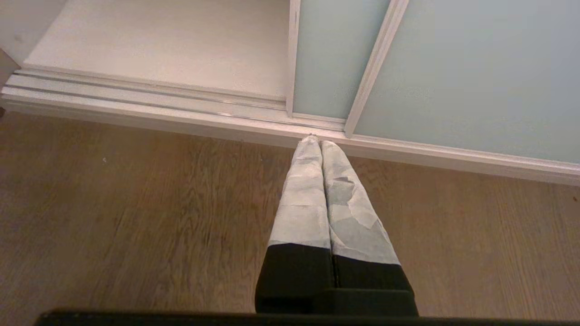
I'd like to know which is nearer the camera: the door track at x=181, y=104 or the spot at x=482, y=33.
Going with the spot at x=482, y=33.
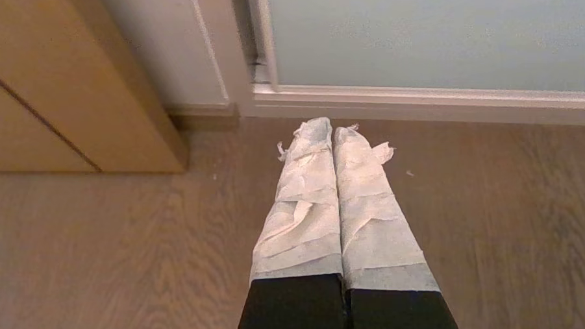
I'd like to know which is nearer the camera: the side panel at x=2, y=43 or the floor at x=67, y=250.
Going with the side panel.
